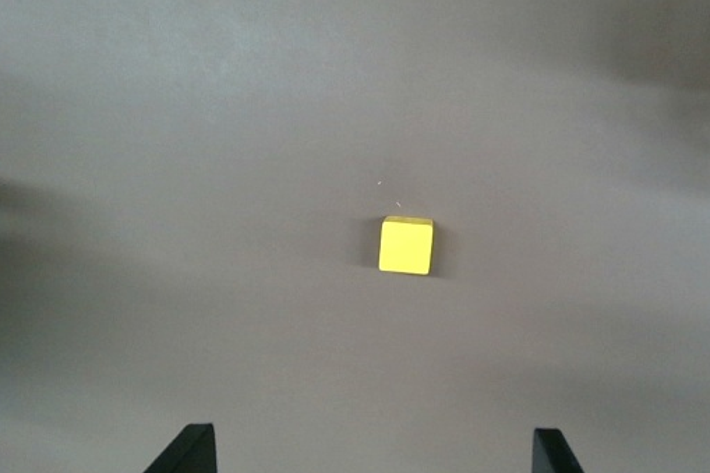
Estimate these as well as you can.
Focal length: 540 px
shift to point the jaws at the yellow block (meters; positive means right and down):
(+0.006, -0.026)
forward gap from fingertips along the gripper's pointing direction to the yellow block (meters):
0.368
